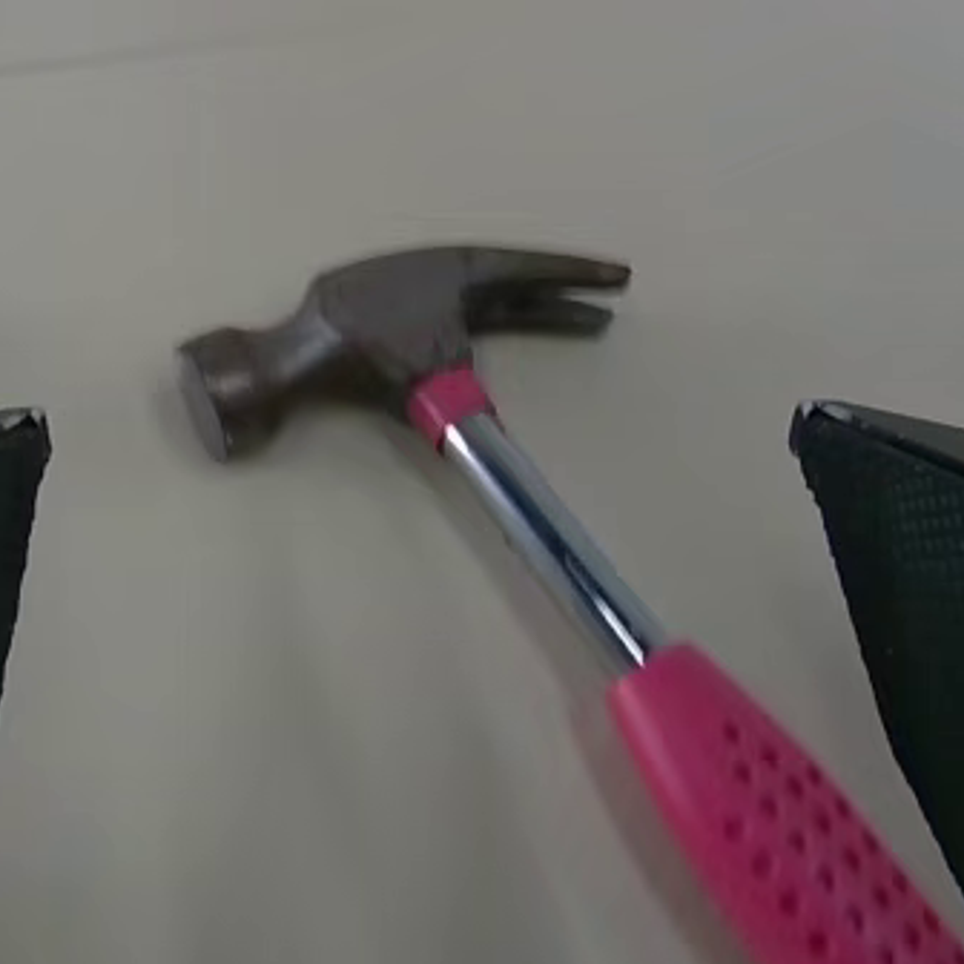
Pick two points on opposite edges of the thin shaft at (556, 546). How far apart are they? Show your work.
True span ≈ 4.2 cm
Edge pixels: (456, 421), (646, 659)
Apparent span = sqrt((646 - 456)^2 + (659 - 421)^2) = 305 px
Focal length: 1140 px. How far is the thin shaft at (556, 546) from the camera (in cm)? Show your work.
Distance from the camera = focal length * true span / apparent span = 1140 * 4.2 / 305 = 15.7 cm
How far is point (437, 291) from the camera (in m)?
0.177
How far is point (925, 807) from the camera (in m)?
0.081
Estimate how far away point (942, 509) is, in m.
0.080
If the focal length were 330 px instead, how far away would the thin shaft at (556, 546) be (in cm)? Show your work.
Distance from the camera = focal length * true span / apparent span = 330 * 4.2 / 305 = 4.5 cm
